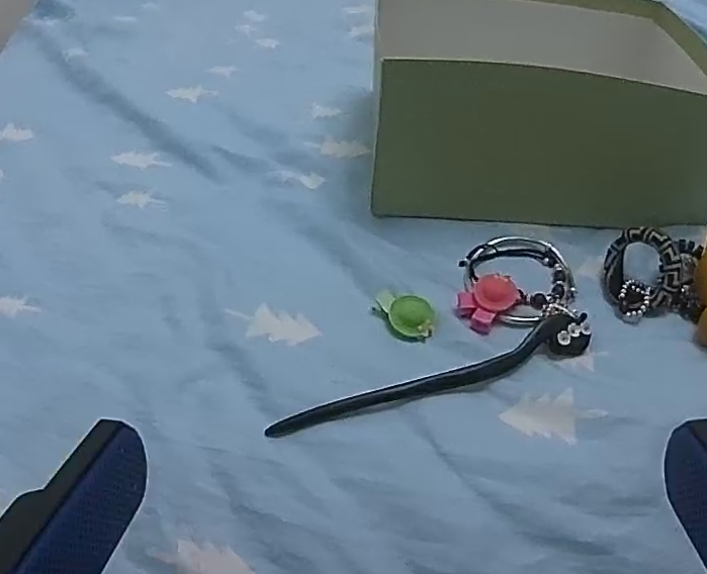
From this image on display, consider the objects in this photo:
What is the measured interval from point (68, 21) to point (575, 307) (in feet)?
2.125

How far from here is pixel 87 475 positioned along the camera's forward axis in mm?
92

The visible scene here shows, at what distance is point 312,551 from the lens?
9.79 inches

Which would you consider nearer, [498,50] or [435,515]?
[435,515]

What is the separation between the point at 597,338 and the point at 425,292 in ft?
0.328

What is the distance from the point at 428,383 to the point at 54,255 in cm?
24.5

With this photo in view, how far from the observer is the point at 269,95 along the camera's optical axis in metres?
0.512

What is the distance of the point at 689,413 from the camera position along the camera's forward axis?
0.926 ft

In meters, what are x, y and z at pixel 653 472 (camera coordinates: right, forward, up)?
(0.140, 0.263, -0.091)

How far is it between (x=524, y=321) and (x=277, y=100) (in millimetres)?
293

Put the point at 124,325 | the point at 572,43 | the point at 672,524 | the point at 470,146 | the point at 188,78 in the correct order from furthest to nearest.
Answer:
the point at 188,78 → the point at 572,43 → the point at 470,146 → the point at 124,325 → the point at 672,524

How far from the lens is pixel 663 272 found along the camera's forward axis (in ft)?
1.114

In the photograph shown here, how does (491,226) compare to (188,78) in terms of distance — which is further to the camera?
(188,78)

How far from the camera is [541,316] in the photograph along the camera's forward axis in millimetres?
332

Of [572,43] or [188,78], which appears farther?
[188,78]

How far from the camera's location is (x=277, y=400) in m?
0.294

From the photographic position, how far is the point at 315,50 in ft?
1.887

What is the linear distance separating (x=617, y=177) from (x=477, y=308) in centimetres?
13.0

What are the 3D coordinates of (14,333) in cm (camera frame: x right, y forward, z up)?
(-19.3, 31.7, -2.9)

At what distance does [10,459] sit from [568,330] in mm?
291

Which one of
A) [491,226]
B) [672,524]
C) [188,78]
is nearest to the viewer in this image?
[672,524]

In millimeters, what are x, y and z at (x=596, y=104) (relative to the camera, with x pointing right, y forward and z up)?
(140, 332, 105)

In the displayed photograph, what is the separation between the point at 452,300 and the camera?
34.8cm
